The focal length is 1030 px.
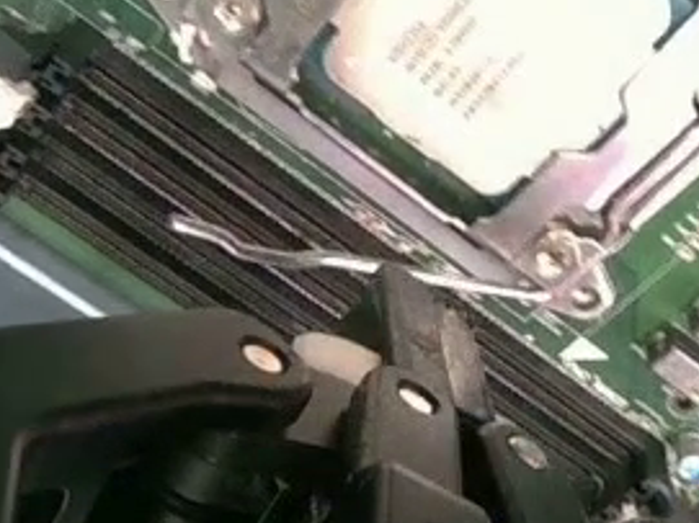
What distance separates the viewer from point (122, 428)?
9.6 cm

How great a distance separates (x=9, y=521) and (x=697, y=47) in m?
0.13

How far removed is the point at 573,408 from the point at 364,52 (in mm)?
84

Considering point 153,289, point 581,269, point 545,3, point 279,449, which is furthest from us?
point 153,289

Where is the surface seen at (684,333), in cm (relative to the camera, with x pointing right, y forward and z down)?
(6.4, 19.6, 1.4)

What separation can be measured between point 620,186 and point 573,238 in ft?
0.04

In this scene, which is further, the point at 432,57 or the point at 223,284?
the point at 223,284

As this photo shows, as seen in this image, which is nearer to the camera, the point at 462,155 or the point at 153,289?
the point at 462,155

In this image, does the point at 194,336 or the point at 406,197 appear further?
the point at 406,197

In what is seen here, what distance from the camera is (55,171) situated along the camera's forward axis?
20.0cm

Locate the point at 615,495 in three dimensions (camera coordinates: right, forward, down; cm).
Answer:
(5.6, 21.0, 4.9)

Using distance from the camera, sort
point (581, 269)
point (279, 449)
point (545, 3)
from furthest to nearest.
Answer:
1. point (581, 269)
2. point (545, 3)
3. point (279, 449)

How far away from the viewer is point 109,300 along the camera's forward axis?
21.4cm

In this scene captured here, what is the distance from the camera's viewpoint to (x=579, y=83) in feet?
0.55

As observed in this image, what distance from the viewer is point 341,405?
123 millimetres

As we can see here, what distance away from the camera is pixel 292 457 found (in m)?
0.11

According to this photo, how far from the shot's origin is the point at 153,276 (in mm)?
209

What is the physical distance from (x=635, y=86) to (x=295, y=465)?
0.09m

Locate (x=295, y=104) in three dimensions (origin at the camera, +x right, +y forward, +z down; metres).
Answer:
(-0.009, 0.181, -0.027)

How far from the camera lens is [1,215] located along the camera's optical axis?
0.687 feet

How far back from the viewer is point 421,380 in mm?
130

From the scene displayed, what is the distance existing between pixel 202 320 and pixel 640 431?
0.414ft

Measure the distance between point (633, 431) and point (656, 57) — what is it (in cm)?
8.1
